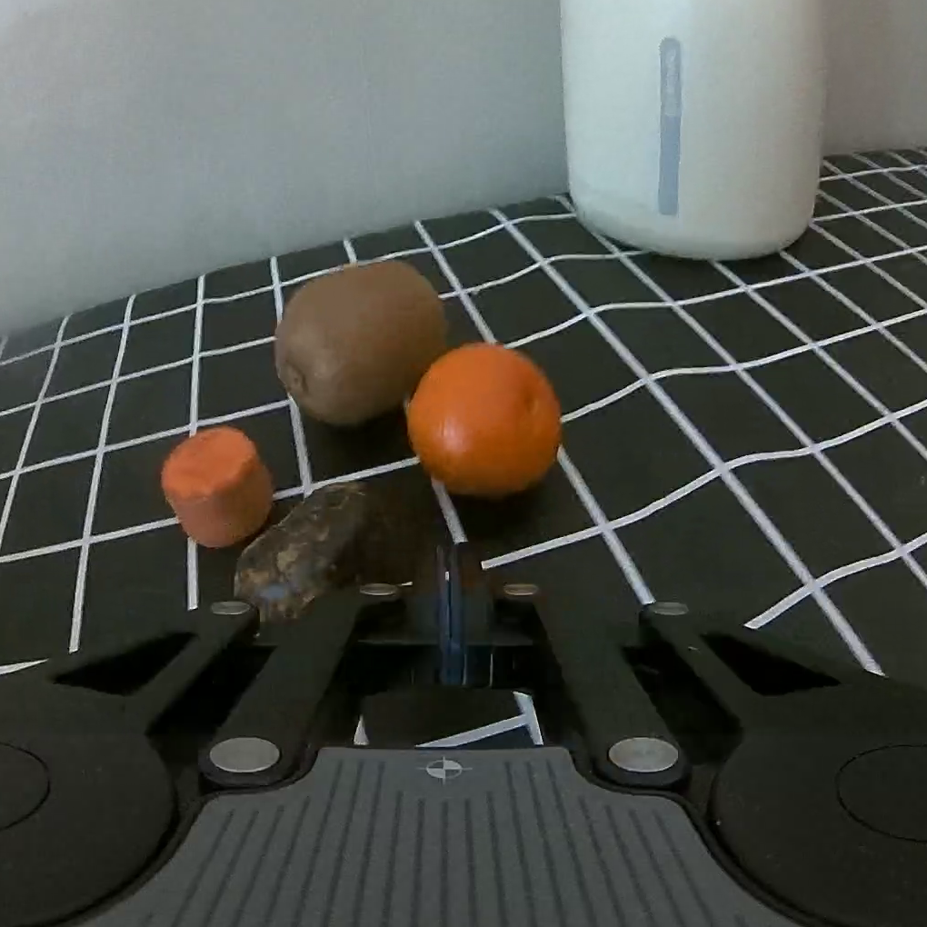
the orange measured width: 0.041 meters
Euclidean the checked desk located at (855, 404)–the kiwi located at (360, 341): 0.169 meters
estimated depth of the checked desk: 0.207 meters
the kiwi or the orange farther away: the kiwi
